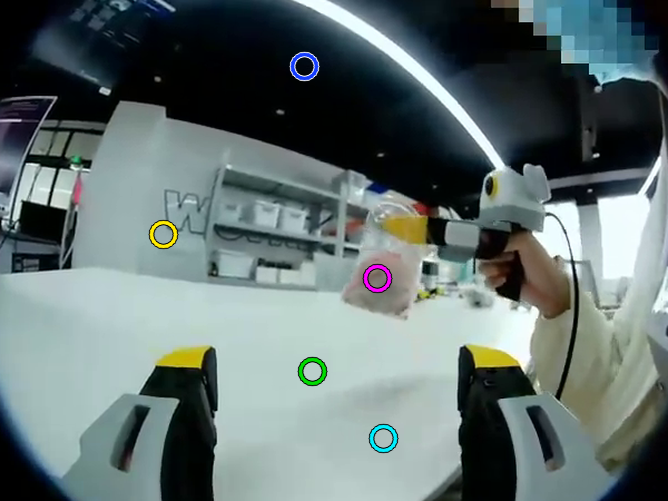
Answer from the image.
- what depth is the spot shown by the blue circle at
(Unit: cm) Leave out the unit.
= 180.5
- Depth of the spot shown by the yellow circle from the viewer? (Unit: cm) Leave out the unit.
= 217.9
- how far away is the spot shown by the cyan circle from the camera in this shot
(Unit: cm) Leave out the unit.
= 12.2
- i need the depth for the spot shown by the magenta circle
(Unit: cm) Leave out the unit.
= 23.6
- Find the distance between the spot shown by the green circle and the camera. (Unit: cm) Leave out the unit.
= 24.3
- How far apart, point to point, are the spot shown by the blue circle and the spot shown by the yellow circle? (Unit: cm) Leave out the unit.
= 235.1
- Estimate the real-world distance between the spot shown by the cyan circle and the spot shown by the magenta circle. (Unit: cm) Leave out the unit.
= 15.2
